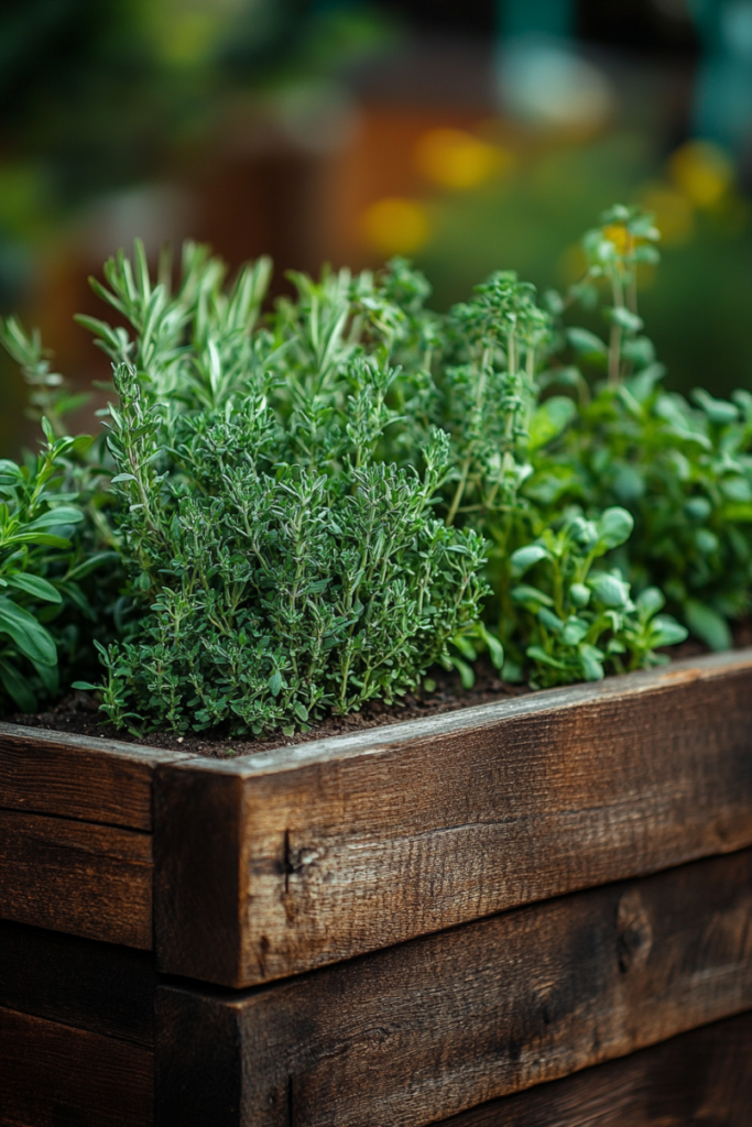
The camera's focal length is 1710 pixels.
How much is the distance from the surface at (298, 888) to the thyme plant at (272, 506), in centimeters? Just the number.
19.0

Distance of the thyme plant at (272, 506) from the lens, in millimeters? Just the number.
858

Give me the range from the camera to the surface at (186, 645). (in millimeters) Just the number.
857

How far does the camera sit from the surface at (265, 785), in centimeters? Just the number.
78.4

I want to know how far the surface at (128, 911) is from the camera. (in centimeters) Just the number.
81.4

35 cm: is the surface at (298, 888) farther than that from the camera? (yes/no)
yes

